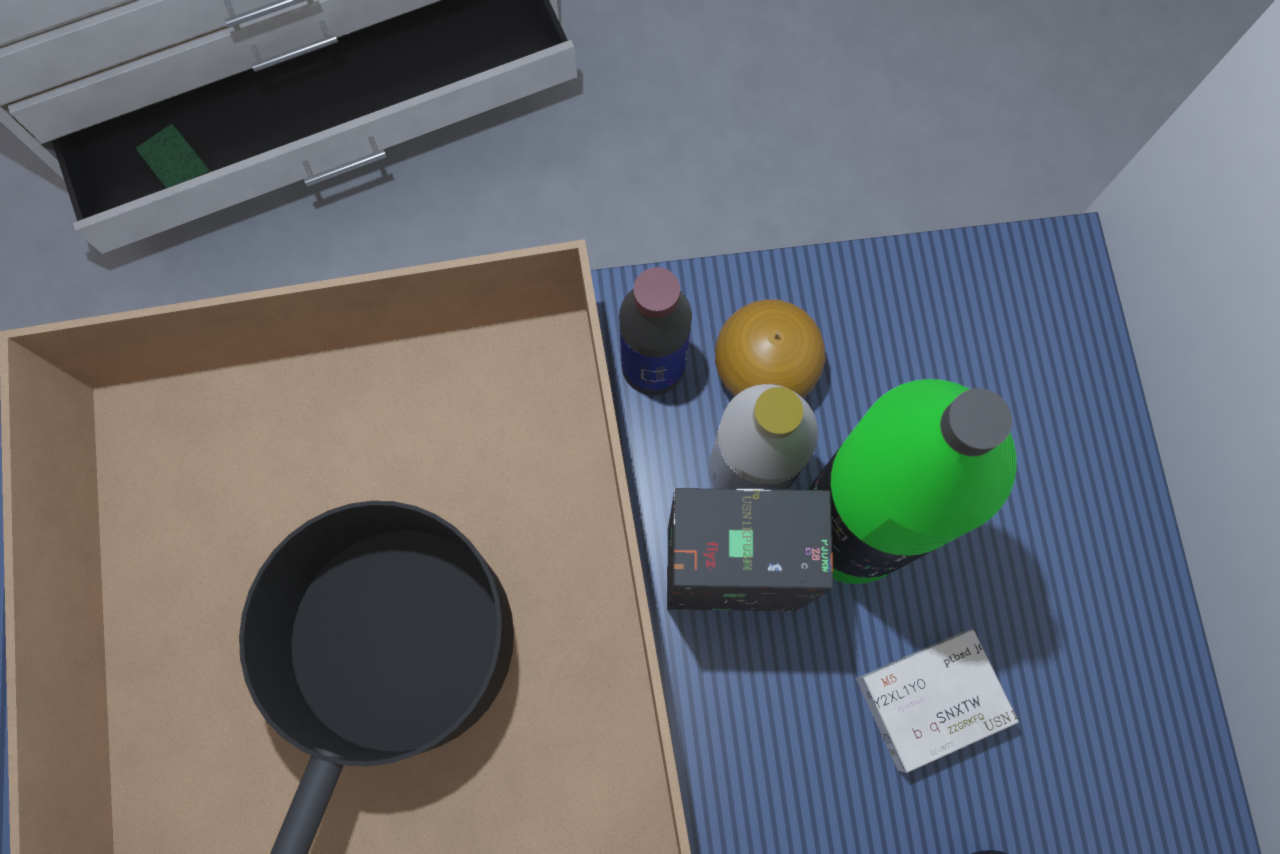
Relative to the camera, the bottle near [654, 332] sits at a depth of 71.4 cm.
The pot near [371, 644] is at a depth of 78.0 cm.
Depth comparison of the box near [748, 549] and the surface at [983, 46]: the farther is the surface at [983, 46].
The range from the camera to the surface at [171, 40] is 135.5 cm.
